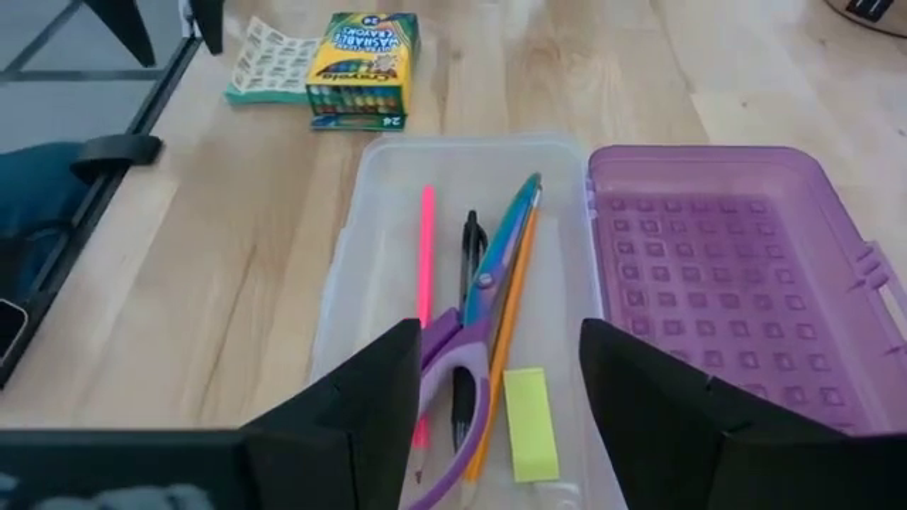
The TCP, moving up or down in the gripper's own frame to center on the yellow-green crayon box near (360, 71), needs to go 6.5 cm up.
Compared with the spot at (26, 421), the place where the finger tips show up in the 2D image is higher.
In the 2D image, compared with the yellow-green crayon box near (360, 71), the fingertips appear lower.
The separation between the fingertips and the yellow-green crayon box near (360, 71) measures 29.1 cm.
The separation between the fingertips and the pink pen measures 17.6 cm.
